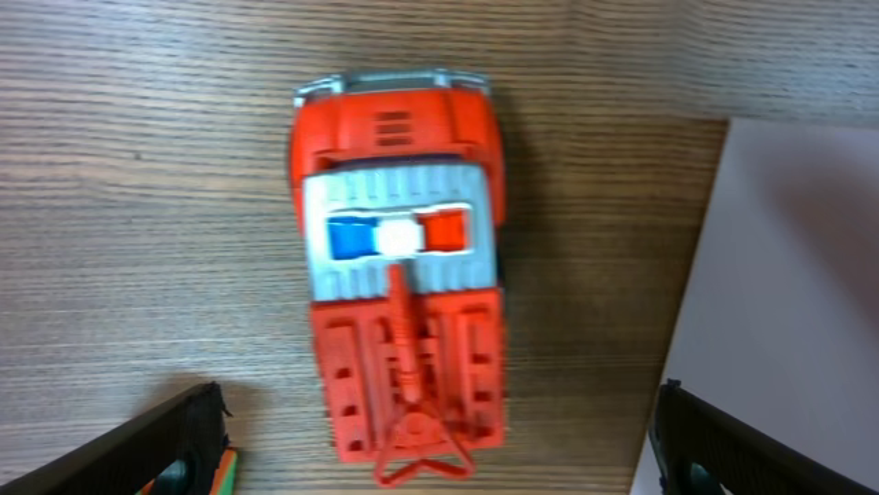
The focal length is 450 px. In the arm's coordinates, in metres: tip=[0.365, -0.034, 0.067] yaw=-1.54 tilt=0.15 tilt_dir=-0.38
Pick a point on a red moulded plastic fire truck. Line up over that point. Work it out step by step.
Red moulded plastic fire truck: at (403, 316)
Spot straight below the gripper: (433, 369)
Offset right in the picture: about -0.008 m
Offset up in the picture: about 0.015 m
Picture right, in the arm's axes = (cos(yaw), sin(yaw)) = (cos(-1.54), sin(-1.54)) = (0.031, -1.000)
Picture up, in the arm's axes = (-sin(yaw), cos(yaw)) = (1.000, 0.031)
Move = offset right * picture right + offset up * picture up = -0.008 * (0.031, -1.000) + 0.015 * (1.000, 0.031) = (0.015, 0.008) m
Target = tip + move = (0.365, -0.034) + (0.015, 0.008) = (0.380, -0.026) m
Length of the move = sqrt(0.015^2 + 0.008^2) = 0.017 m
Lined up already (within 0.02 m)? 0.017 < 0.02, so yes
